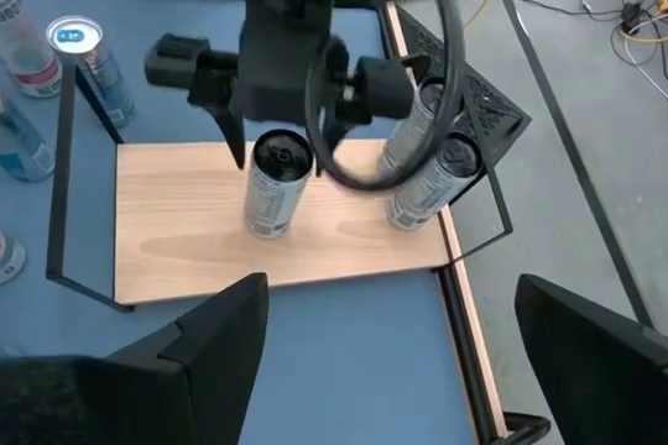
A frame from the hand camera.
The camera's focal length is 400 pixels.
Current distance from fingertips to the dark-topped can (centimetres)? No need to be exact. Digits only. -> 28
